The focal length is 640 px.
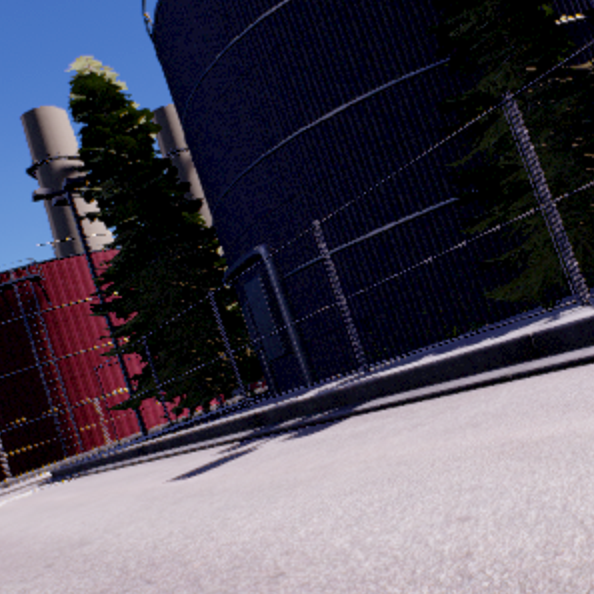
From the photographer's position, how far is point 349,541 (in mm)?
2336

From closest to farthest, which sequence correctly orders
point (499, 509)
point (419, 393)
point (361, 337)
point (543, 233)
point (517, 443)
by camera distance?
point (499, 509)
point (517, 443)
point (419, 393)
point (543, 233)
point (361, 337)

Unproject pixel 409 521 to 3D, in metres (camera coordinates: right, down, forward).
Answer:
(0.41, 0.79, 2.27)

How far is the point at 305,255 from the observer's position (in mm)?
16718

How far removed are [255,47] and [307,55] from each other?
1705mm

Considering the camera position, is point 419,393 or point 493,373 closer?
point 493,373

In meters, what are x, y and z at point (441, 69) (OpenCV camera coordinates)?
(3.39, -5.31, 14.25)

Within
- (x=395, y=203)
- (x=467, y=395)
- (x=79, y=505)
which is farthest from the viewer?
(x=395, y=203)

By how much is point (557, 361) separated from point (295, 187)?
1284 cm

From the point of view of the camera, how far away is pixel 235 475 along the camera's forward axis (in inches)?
217

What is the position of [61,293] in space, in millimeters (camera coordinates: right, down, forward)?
(-14091, -419, 44115)

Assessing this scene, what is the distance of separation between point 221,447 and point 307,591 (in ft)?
23.9

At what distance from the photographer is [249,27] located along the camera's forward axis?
55.0ft

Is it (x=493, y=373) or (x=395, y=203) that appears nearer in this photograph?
(x=493, y=373)

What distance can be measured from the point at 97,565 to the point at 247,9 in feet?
51.3

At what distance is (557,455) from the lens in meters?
2.30

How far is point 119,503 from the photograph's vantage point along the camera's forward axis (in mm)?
6837

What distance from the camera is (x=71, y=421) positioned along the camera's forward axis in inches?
1691

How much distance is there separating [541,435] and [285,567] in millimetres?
1205

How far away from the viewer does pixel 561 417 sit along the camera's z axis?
9.45 ft

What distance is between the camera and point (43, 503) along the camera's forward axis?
11.5m

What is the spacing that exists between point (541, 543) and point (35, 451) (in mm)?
44865

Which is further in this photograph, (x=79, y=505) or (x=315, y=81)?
(x=315, y=81)
